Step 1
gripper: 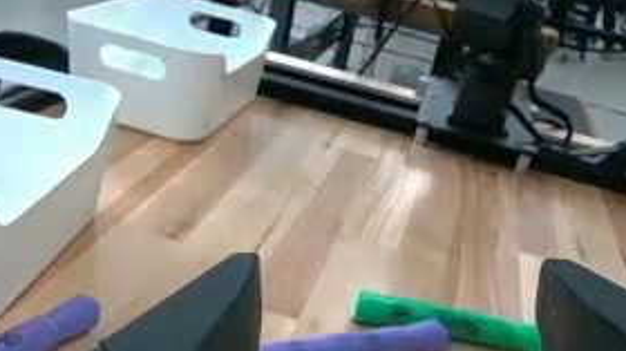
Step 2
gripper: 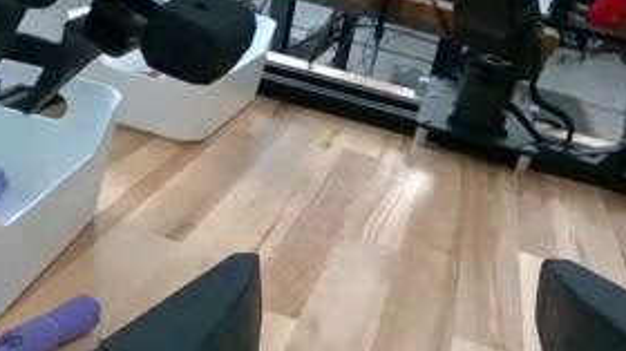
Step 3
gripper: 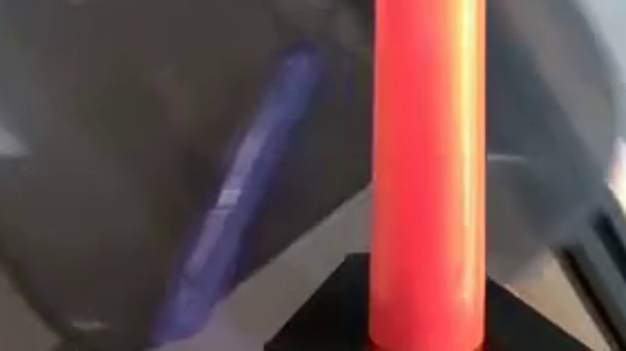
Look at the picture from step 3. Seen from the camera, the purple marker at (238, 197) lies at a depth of 0.209 m.
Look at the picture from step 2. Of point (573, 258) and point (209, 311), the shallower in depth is point (209, 311).
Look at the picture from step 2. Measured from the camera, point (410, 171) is 0.662 m away.
